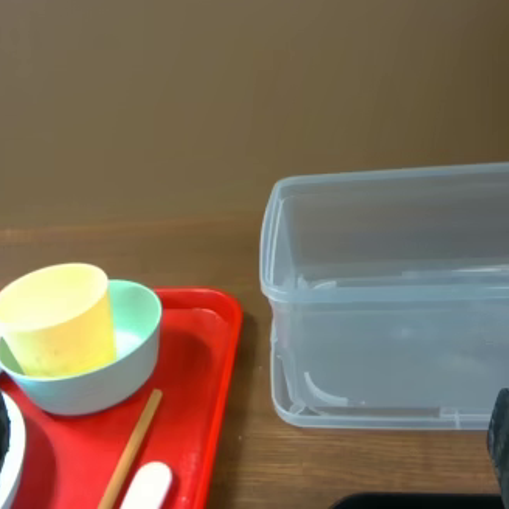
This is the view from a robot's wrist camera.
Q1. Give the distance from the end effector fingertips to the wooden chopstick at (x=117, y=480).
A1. The wooden chopstick at (x=117, y=480) lies roughly 24.0 centimetres from the fingertips.

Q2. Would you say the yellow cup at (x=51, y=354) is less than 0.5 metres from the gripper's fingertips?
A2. Yes

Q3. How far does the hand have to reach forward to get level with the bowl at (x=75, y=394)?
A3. To be level with the bowl at (x=75, y=394), the gripper must still advance 17.8 centimetres.

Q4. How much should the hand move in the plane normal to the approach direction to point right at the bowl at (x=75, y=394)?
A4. To center the bowl at (x=75, y=394) on the tool axis, the gripper moves 11.3 centimetres left and 16.2 centimetres down.

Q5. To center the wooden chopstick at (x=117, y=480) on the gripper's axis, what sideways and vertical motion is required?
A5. To line the gripper up with the wooden chopstick at (x=117, y=480) in its own frame, it should move 7.8 centimetres left and 18.5 centimetres down.

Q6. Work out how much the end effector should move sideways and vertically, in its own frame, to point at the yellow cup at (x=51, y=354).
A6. To center the yellow cup at (x=51, y=354) on the tool axis, the gripper moves 12.3 centimetres left and 13.0 centimetres down.

